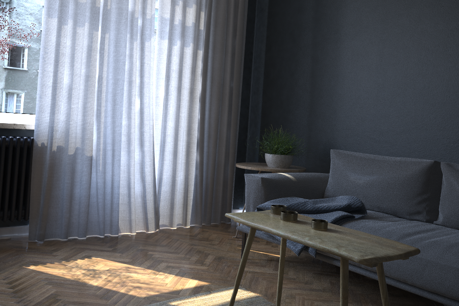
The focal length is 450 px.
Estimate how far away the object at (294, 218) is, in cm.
188.3
